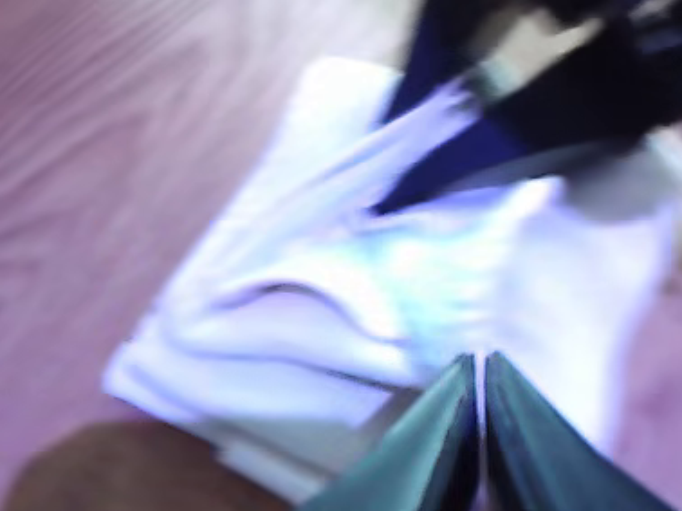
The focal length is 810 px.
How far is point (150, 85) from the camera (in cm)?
27.2
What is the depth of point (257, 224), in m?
0.224
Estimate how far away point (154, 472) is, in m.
0.205
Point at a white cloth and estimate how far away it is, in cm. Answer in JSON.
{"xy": [285, 345], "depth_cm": 20.4}
